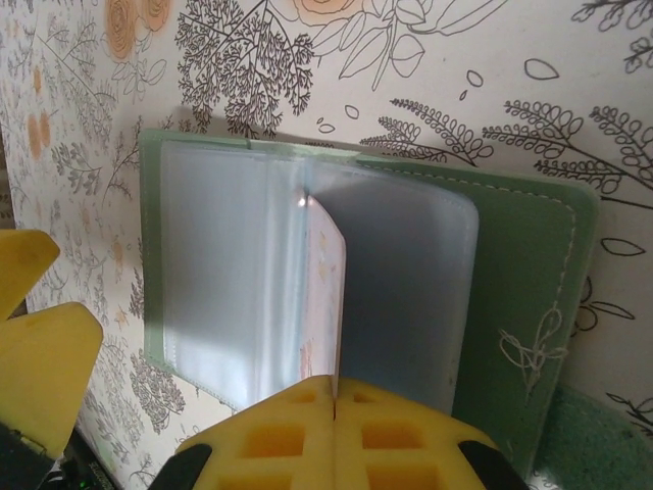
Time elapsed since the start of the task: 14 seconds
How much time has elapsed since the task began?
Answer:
According to the context, 14 seconds have elapsed since the task began.
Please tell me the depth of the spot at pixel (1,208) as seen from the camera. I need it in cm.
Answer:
51.2 cm
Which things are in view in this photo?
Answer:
The photo shows an open green card holder with clear plastic sleeves, a pale card, yellow gripper fingers and a surface covered with a botanical pattern.
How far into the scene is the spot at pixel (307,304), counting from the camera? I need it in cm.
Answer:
13.1 cm
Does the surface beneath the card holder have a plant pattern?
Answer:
Yes, the surface is decorated with drawings of leaves and flowers.
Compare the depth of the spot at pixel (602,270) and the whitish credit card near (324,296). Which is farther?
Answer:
the whitish credit card near (324,296)
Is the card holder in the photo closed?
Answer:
No, it is open.
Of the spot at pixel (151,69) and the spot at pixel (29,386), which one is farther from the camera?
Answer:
the spot at pixel (151,69)
